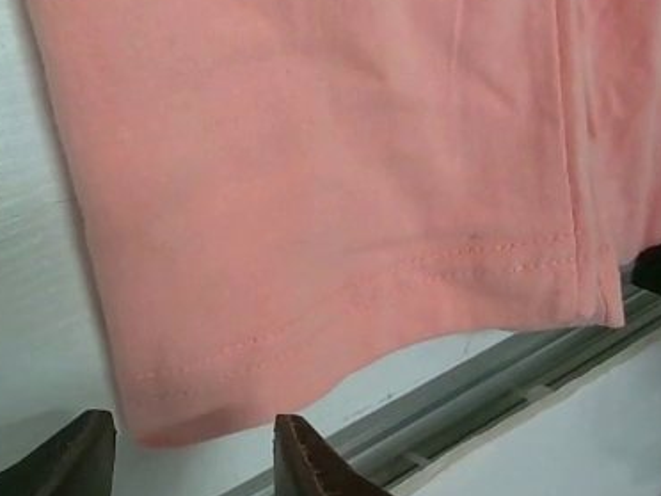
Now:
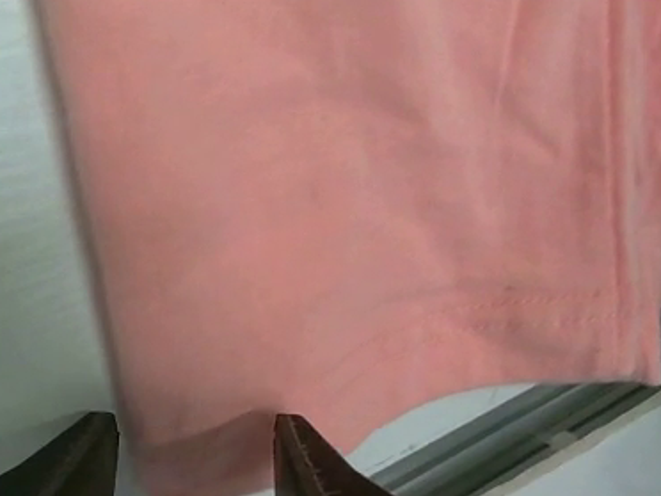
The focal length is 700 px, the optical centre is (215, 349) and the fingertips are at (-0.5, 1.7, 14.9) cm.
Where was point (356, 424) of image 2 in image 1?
[331, 368]
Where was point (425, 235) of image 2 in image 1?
[390, 187]
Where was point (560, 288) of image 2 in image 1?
[521, 235]
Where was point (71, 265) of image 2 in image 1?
[57, 217]
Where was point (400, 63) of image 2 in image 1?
[359, 20]
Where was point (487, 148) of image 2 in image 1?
[446, 102]
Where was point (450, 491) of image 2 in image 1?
[431, 445]
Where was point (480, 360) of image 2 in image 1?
[449, 306]
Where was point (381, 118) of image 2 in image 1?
[343, 73]
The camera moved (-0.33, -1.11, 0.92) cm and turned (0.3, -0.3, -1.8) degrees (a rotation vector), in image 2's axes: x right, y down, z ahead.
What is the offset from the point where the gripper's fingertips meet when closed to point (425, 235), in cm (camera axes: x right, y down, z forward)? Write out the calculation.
In image 1: (390, 187)
Lens distortion: small
Corrected for the turn = (390, 187) rotated by (-0.3, 0.3, 1.8) degrees = (399, 196)
Disparity in y = 196 - 235 = -39 px
Pixels from centre = 196 - 349 = -153 px
Depth = (focal length × move down - pixels from centre × move ahead) / disparity = (700 × (-1.11) - (-153) × 0.92) / (-39) = (-777 - (-140.76)) / (-39) = -636.24 / (-39) = 16.3 cm
Right of the camera = (x - centre x) × depth / focal length = (425 - 215) × 16.3 / 700 = 4.9 cm
Down from the camera = (y - centre y) × depth / focal length = (235 - 349) × 16.3 / 700 = -2.7 cm
Offset = (right, down, depth) - fingertips = (4.9, -2.7, 16.3) - (-0.5, 1.7, 14.9) = (5.4, -4.4, 1.4) cm
Is that point where the fingertips would close? no
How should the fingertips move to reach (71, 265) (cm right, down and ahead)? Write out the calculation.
In image 1: (57, 217)
Lens distortion: small
Corrected for the turn = (57, 217) rotated by (-0.3, 0.3, 1.8) degrees = (65, 216)
Disparity in y = 216 - 265 = -49 px
Pixels from centre = 216 - 349 = -133 px
Depth = (focal length × move down - pixels from centre × move ahead) / disparity = (700 × (-1.11) - (-133) × 0.92) / (-49) = (-777 - (-122.36)) / (-49) = -654.64 / (-49) = 13.4 cm
Right of the camera = (x - centre x) × depth / focal length = (71 - 215) × 13.4 / 700 = -2.8 cm
Down from the camera = (y - centre y) × depth / focal length = (265 - 349) × 13.4 / 700 = -1.6 cm
Offset = (right, down, depth) - fingertips = (-2.8, -1.6, 13.4) - (-0.5, 1.7, 14.9) = (-2.3, -3.3, -1.5) cm
Is that point where the fingertips would close? no
